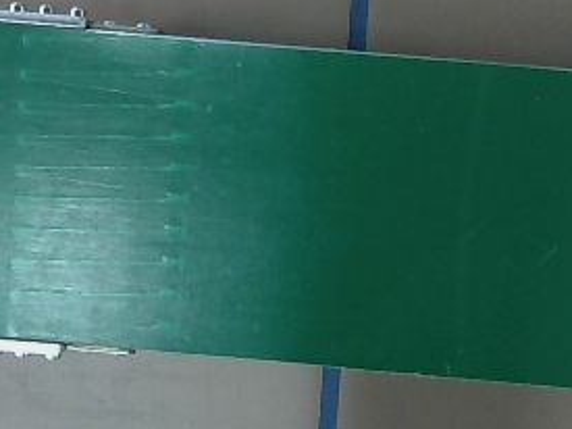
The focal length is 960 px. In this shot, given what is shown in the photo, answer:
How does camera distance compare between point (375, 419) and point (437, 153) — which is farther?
point (375, 419)

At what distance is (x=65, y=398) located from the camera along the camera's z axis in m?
0.536

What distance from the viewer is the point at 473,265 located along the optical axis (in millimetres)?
453

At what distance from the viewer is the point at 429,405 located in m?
0.534

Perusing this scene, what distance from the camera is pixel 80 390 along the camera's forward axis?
0.535 metres

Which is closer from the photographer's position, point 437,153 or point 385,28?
point 437,153

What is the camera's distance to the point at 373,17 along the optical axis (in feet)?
1.697

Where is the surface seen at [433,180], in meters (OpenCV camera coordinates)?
(0.069, -0.016, 0.450)

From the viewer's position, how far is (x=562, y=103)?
0.446 meters

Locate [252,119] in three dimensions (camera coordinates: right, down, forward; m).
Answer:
(-0.016, -0.044, 0.450)

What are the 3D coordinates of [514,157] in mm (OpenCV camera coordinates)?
(106, -27, 449)

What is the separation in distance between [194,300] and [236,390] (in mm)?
97

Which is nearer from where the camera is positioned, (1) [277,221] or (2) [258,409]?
(1) [277,221]

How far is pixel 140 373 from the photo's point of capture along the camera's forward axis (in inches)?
21.03

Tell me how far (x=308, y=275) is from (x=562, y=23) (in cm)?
20.0

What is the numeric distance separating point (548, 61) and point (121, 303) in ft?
0.851

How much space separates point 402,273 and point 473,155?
0.212 feet

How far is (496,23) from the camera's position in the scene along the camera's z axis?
517 mm

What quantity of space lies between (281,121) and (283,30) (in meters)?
0.089

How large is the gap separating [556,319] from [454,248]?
0.058 metres

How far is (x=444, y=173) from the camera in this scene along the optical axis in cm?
45.0
